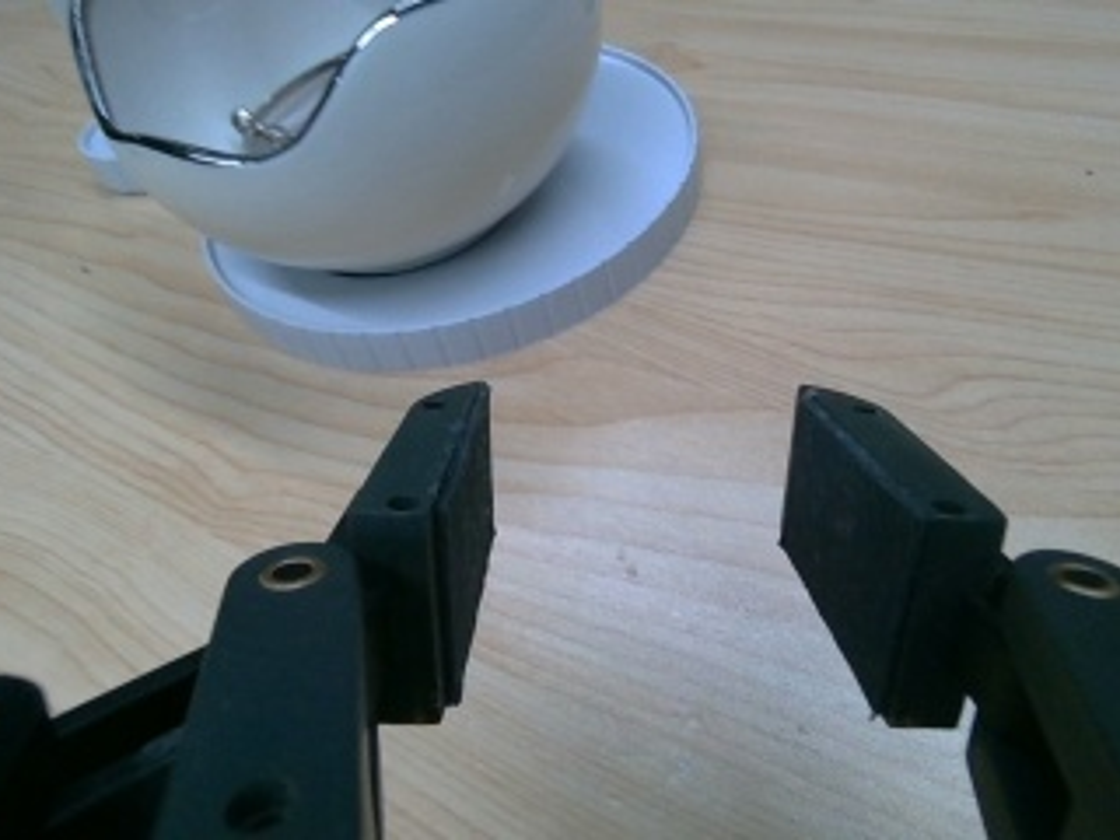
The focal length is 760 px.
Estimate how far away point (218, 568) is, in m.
0.18
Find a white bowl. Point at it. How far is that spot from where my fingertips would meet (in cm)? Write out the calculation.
Where the fingertips would meet: pixel (639, 464), depth ≈ 11.2 cm
White bowl: pixel (362, 173), depth ≈ 16.7 cm
Forward = object depth − fingertip depth = 16.7 − 11.2 = 5.5 cm
Right of the fingertips ≈ -5.6 cm
Down from the fingertips ≈ -6.1 cm
Straight-line distance = √(forward² + right² + down²) = √(5.5² + (-5.6)² + (-6.1)²) = 9.9 cm
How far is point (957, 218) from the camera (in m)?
0.22
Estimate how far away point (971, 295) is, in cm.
20.2
